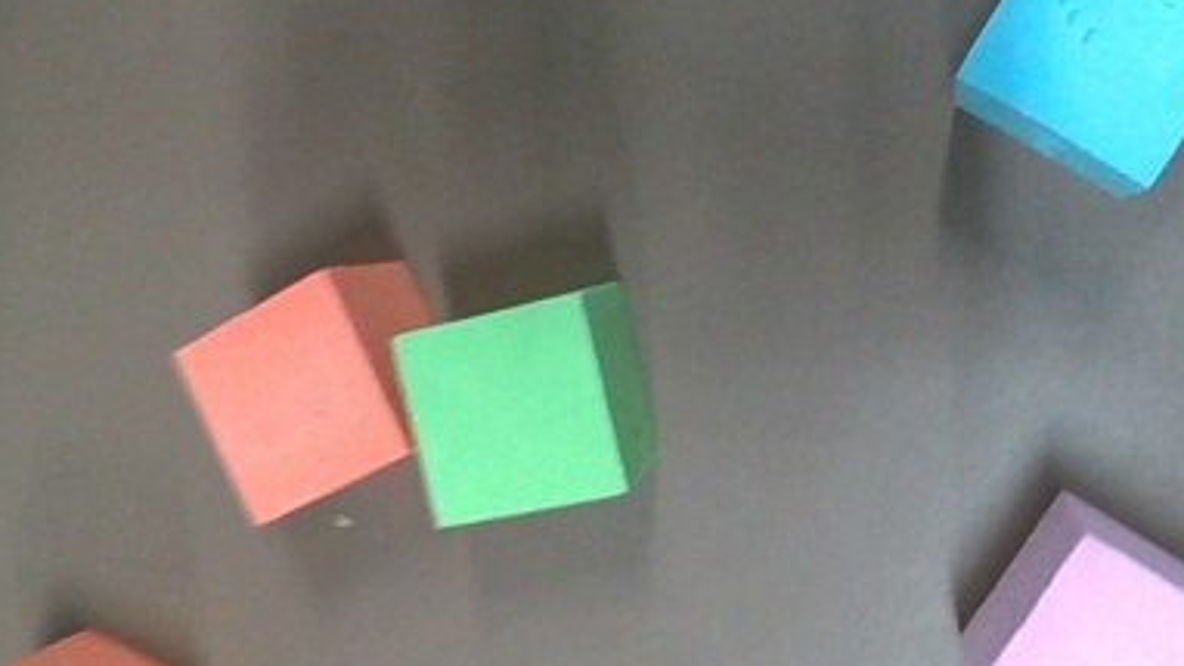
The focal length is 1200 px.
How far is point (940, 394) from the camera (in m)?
0.380
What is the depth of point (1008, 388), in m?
0.375
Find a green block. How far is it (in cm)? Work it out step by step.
Position in the image: (525, 398)
Edges: (413, 437), (645, 381)
Size in the image = sqrt((645 - 413)^2 + (437 - 381)^2) = 239 px
True size ≈ 7.5 cm
Depth = focal length * true size / size in the image = 1200 * 7.5 / 239 = 37.7 cm
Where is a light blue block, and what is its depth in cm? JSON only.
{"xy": [1123, 20], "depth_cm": 30.4}
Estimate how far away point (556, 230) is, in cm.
40.3
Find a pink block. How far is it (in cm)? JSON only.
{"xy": [1117, 661], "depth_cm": 31.9}
